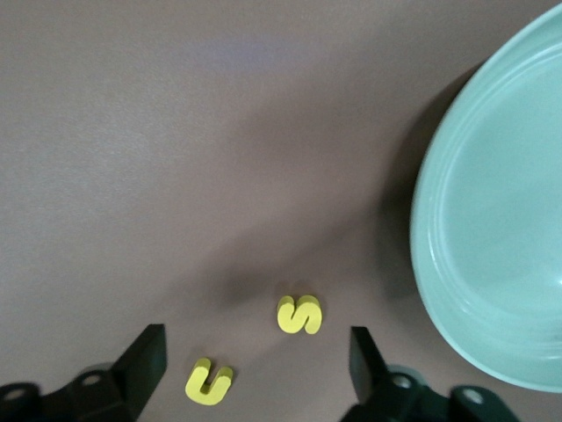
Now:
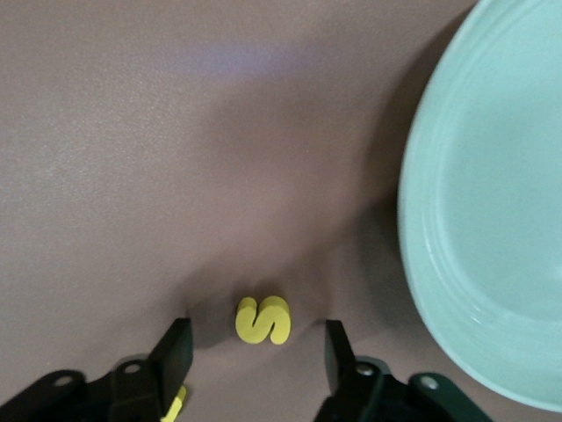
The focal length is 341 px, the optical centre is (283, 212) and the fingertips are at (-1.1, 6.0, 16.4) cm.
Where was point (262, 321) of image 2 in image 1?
[299, 315]
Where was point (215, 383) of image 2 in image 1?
[257, 365]
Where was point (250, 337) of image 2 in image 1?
[289, 327]
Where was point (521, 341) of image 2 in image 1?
[508, 334]
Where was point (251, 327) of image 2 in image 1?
[290, 319]
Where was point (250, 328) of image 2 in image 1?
[289, 320]
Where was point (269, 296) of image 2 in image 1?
[303, 294]
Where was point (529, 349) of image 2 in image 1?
[515, 340]
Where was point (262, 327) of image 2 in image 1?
[299, 320]
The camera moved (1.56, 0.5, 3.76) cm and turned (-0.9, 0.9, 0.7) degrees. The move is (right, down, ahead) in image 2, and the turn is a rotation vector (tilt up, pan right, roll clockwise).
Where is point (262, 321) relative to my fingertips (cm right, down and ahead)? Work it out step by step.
In image 1: (299, 315)
Lens distortion: small
Corrected for the turn = (299, 315) rotated by (0.9, -0.9, -0.7) degrees = (295, 309)
Shift in x = 295 - 262 = 33 px
Pixels from centre = 295 - 283 = 12 px
Depth = (focal length · move right - pixels from centre · move ahead) / shift = (341 · 1.56 - 12 · 3.76) / 33 = (531.96 - 45.12) / 33 = 486.84 / 33 = 14.8 cm
Right of the camera = (x - centre x) · depth / focal length = (262 - 283) · 14.8 / 341 = -0.9 cm
Down from the camera = (y - centre y) · depth / focal length = (321 - 212) · 14.8 / 341 = 4.7 cm
From the fingertips = (right, down, depth) - fingertips = (-0.9, 4.7, 14.8) - (-1.1, 6.0, 16.4) = (0.2, -1.3, -1.6) cm
If I closed now, would that point be between the fingertips? maybe
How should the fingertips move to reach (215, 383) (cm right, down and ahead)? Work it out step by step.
In image 1: (257, 365)
Lens distortion: small
Corrected for the turn = (257, 365) rotated by (0.9, -0.9, -0.7) degrees = (254, 359)
Shift in x = 254 - 215 = 39 px
Pixels from centre = 254 - 283 = -29 px
Depth = (focal length · move right - pixels from centre · move ahead) / shift = (341 · 1.56 - (-29) · 3.76) / 39 = (531.96 - (-109.04)) / 39 = 641 / 39 = 16.4 cm
Right of the camera = (x - centre x) · depth / focal length = (215 - 283) · 16.4 / 341 = -3.3 cm
Down from the camera = (y - centre y) · depth / focal length = (383 - 212) · 16.4 / 341 = 8.2 cm
From the fingertips = (right, down, depth) - fingertips = (-3.3, 8.2, 16.4) - (-1.1, 6.0, 16.4) = (-2.2, 2.2, 0.0) cm
If I closed now, would that point be between the fingertips? no
